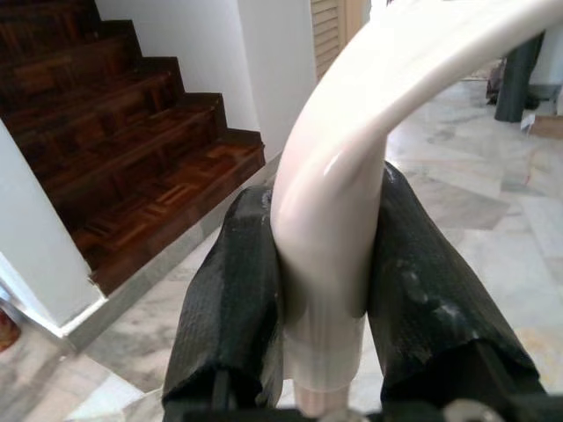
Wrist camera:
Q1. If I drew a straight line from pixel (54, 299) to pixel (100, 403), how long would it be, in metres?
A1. 0.282 m

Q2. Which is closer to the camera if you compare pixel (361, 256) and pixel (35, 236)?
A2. Pixel (361, 256)

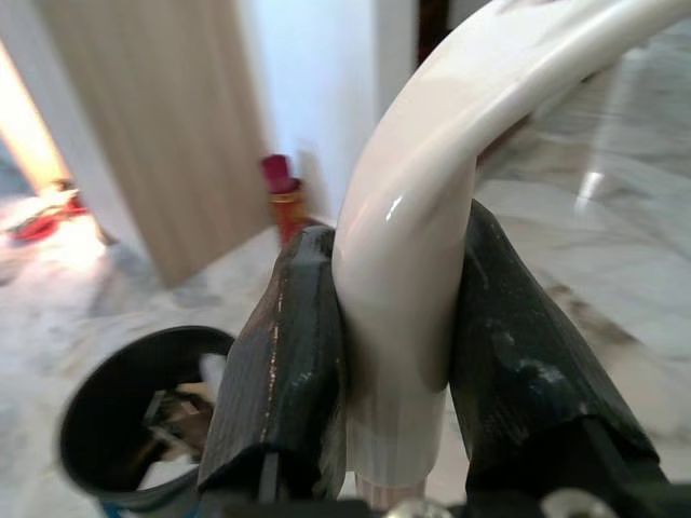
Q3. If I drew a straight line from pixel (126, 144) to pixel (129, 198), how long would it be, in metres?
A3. 0.128 m

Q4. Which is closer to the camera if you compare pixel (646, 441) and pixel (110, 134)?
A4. Pixel (646, 441)

